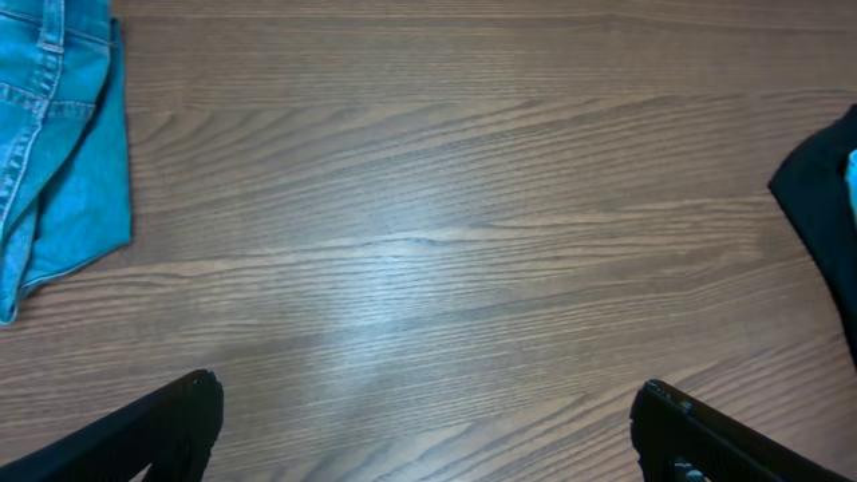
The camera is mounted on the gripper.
A stop to keep the waistband at column 94, row 31 from being shoved away by the gripper should go on which side of the waistband at column 94, row 31, right or left, in the camera's view?
left
To bring the denim at column 63, row 141 and the gripper together by moving only the gripper, which way should it go in the camera view: right or left?
left
